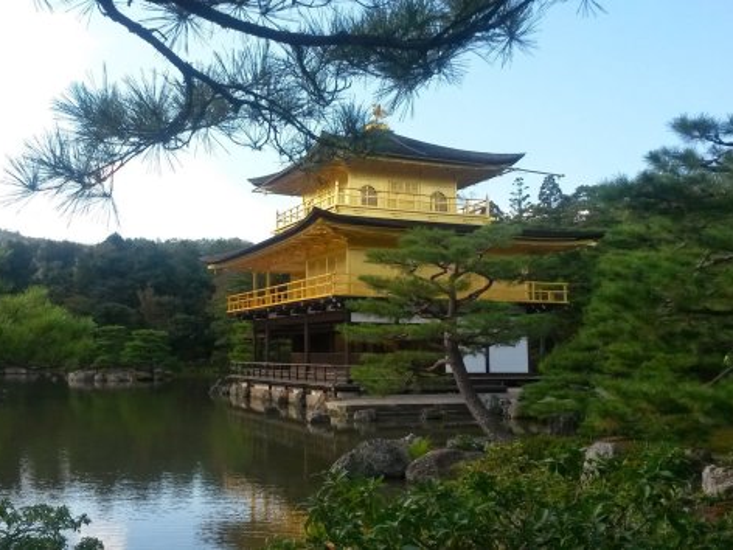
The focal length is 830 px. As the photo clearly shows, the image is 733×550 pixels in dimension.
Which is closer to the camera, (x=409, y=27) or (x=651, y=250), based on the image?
(x=409, y=27)

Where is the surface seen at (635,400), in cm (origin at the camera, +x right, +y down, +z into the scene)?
(164, 76, 517)

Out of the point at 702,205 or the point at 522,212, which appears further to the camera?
the point at 522,212

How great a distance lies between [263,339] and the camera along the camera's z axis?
26.8 meters

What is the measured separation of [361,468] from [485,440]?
6.04 feet

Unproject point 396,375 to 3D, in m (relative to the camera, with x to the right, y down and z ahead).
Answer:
(0.40, 1.35, 11.22)

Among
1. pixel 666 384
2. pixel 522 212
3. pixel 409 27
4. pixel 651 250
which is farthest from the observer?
pixel 522 212

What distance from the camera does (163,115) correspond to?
10.2 ft

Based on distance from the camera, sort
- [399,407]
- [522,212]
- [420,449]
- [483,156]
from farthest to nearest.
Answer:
[522,212] → [483,156] → [399,407] → [420,449]

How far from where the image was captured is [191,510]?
756 centimetres

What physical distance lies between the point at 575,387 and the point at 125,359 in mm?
25071

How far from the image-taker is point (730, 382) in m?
4.81

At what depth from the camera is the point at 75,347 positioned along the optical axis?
4.44 metres

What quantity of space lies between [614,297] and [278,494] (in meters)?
4.35

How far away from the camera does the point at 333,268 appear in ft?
63.2

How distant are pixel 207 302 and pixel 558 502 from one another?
122ft

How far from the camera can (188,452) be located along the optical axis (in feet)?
37.6

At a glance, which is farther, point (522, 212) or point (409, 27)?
point (522, 212)

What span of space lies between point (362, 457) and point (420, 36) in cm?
689

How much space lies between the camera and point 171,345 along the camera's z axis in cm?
3696

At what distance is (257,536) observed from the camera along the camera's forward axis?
21.6 ft

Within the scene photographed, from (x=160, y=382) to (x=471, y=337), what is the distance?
71.6 ft

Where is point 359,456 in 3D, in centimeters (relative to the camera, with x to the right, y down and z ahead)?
(-8, 201, 924)
